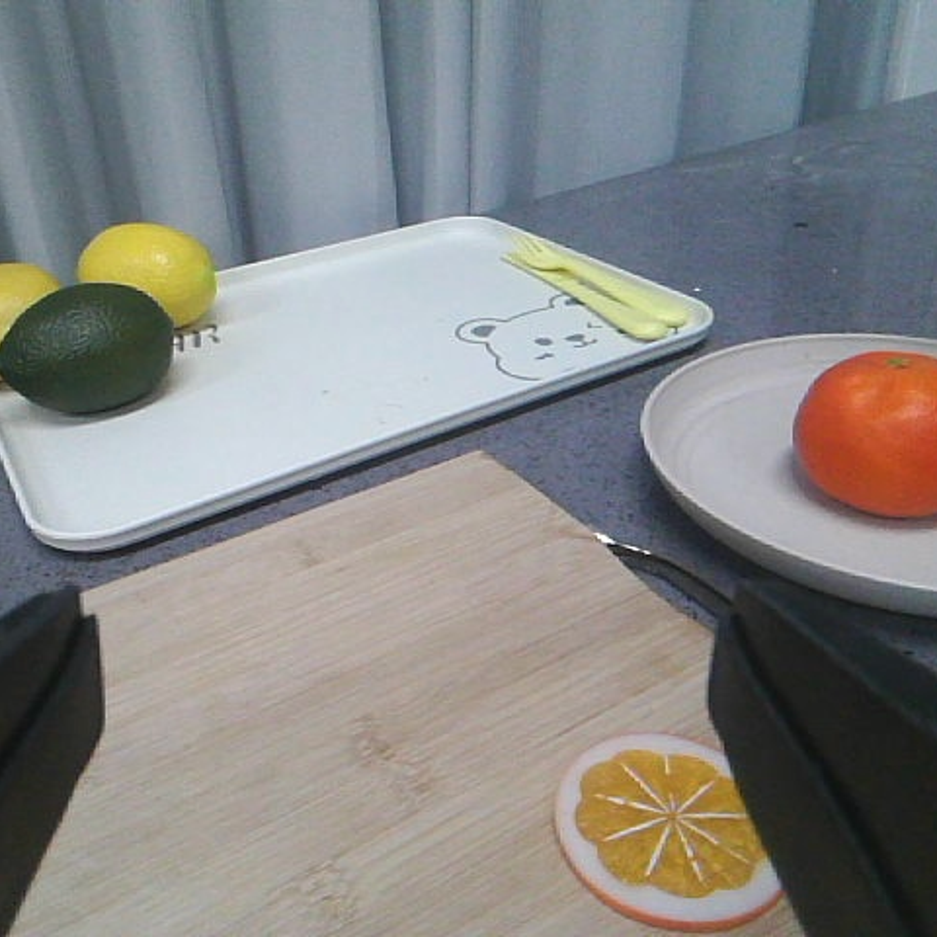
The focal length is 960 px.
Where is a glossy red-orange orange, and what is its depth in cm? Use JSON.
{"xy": [895, 428], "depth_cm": 36.4}
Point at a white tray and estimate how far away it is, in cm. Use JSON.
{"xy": [344, 352], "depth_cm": 54.8}
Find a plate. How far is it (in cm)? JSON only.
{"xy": [717, 420], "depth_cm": 45.0}
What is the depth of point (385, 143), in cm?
71.2
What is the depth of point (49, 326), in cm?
45.5
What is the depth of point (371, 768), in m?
0.273
